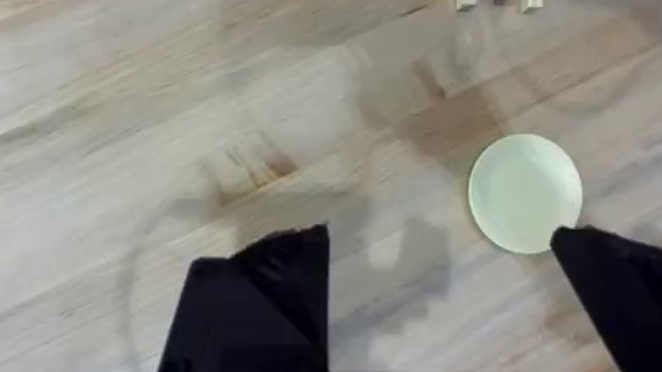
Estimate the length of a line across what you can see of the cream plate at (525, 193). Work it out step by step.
Actual span ≈ 11.5 cm
Edge pixels: (483, 234), (564, 152)
Span in pixels = √((564 - 483)² + (234 - 152)²) = 115 px
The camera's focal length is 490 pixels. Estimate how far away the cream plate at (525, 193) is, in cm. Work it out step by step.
Distance from the camera = focal length · actual span / span in pixels = 490 · 11.5 / 115 = 49.0 cm
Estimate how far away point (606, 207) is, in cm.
49.2
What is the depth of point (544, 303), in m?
0.48
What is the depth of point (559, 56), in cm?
49.8
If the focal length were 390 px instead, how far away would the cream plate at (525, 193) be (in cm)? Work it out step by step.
Distance from the camera = focal length · actual span / span in pixels = 390 · 11.5 / 115 = 39.0 cm
